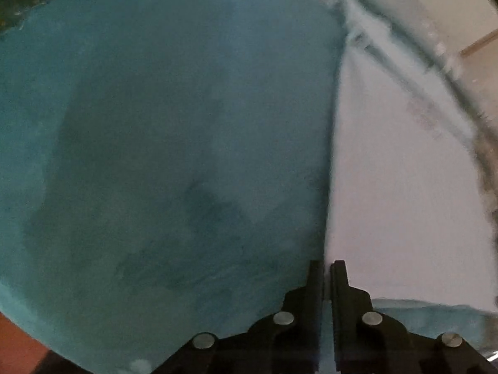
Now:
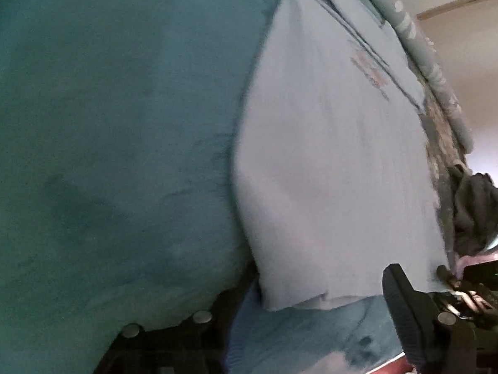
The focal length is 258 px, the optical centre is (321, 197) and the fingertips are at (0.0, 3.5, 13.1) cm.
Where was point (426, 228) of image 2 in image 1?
[483, 256]
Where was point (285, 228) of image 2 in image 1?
[361, 244]
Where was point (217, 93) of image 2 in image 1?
[304, 139]
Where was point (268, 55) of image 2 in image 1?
[339, 111]
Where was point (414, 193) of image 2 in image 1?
[469, 224]
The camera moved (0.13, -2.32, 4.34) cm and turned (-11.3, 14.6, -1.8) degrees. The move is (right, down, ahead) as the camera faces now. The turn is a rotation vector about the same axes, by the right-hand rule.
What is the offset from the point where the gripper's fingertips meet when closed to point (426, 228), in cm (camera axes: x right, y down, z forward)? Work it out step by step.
Same point in image 1: (483, 256)
Lens distortion: too large to triangulate
Estimated depth ~ 34.7 cm
Right of the camera ~ 15.1 cm
Down from the camera ~ 4.4 cm
Offset = (right, down, depth) - fingertips = (15.1, 4.4, 34.7) - (0.0, 3.5, 13.1) = (15.1, 0.9, 21.6) cm
Would closing now pinch that exact spot? no
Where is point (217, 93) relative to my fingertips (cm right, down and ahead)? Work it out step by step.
Same point in image 1: (304, 139)
Lens distortion: too large to triangulate
Estimated depth ~ 12.0 cm
Right of the camera ~ -5.5 cm
Down from the camera ~ -5.5 cm
Offset = (right, down, depth) - fingertips = (-5.5, -5.5, 12.0) - (0.0, 3.5, 13.1) = (-5.5, -9.0, -1.1) cm
Would closing now pinch that exact spot? no
